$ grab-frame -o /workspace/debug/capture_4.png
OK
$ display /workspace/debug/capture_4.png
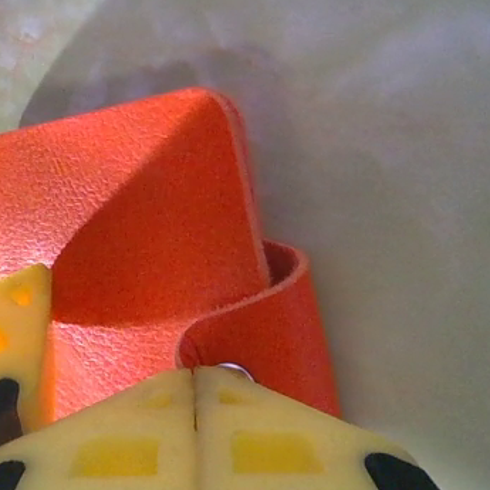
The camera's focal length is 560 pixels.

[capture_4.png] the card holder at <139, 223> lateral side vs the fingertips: left
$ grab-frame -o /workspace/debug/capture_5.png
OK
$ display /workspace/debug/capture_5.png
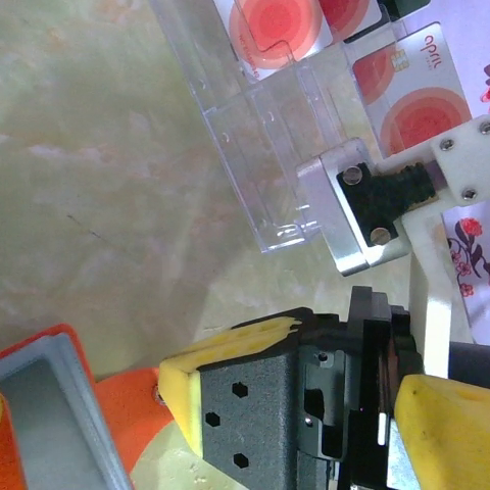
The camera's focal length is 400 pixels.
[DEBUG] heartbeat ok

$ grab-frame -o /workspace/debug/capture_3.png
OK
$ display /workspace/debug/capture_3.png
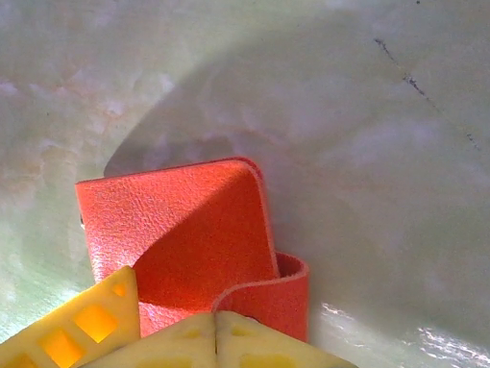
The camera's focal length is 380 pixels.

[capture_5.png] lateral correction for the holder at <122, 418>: left: 3.3 cm
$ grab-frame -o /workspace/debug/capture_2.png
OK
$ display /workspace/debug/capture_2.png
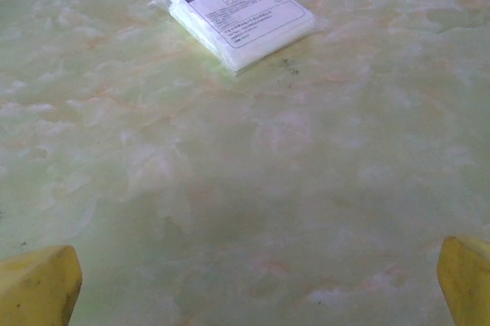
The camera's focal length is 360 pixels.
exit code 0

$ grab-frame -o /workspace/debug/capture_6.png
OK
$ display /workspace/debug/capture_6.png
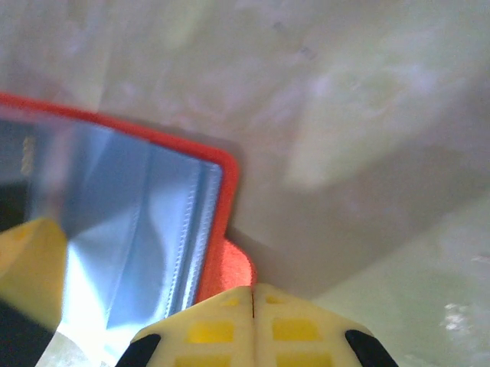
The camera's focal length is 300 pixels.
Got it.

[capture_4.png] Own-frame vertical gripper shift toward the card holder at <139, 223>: up
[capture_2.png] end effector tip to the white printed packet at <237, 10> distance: 18.8 cm
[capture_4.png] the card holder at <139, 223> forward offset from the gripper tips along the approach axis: 2.5 cm
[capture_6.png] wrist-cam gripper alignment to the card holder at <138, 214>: left: 4.6 cm, up: 1.1 cm
